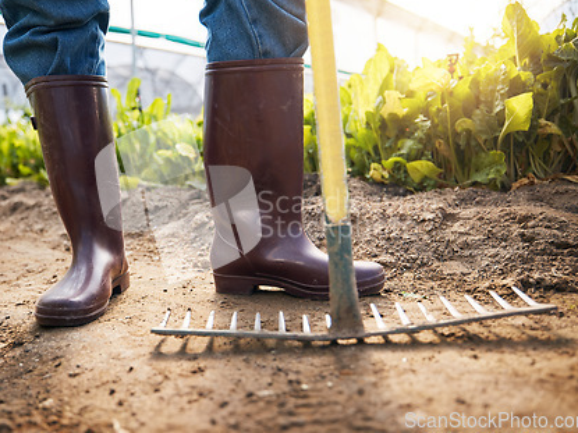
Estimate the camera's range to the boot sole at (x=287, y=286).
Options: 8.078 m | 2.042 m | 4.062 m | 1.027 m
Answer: 1.027 m
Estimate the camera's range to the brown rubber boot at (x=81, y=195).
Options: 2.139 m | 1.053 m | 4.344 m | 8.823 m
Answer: 1.053 m
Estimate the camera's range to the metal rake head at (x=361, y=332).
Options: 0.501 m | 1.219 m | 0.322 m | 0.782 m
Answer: 0.782 m
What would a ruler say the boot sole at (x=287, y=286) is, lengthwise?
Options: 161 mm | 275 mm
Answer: 275 mm
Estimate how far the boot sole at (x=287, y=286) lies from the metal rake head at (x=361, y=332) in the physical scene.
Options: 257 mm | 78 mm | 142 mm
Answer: 257 mm
